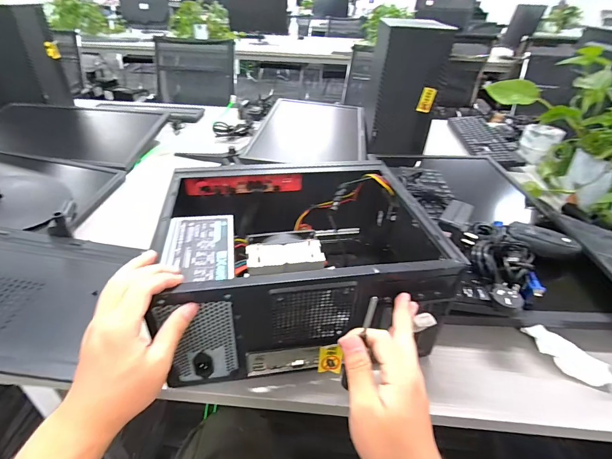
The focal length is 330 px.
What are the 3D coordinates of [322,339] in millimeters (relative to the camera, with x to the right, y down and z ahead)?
(19, 131, 399)

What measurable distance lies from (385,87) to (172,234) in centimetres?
73.4

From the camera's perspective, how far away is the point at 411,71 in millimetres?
867

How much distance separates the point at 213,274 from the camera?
1.163ft

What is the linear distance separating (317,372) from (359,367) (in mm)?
156

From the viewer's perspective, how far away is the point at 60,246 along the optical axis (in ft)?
1.93

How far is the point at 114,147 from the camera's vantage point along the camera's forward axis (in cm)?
131.3

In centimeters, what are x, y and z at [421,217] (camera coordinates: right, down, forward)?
(15.0, -1.6, 44.3)

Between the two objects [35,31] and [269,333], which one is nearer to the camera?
[269,333]

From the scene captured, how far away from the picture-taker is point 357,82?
1803mm

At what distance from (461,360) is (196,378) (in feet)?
1.15

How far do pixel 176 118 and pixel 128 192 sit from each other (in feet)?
1.47

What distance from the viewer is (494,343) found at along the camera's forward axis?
51.7 cm

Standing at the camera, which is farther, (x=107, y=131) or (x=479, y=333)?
(x=107, y=131)

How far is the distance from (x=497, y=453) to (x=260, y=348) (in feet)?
3.60

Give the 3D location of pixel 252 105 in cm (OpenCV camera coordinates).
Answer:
(-20.7, -48.0, 128.3)

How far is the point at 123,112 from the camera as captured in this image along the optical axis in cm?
129.4

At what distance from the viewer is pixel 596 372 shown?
0.46 metres

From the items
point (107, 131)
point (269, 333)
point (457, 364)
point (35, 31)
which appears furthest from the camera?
point (107, 131)

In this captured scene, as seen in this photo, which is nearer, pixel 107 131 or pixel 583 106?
pixel 583 106

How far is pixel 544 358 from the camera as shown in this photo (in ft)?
1.57

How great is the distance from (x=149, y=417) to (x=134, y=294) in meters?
1.01

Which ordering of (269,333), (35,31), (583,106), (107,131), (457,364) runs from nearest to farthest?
(269,333) < (457,364) < (583,106) < (35,31) < (107,131)
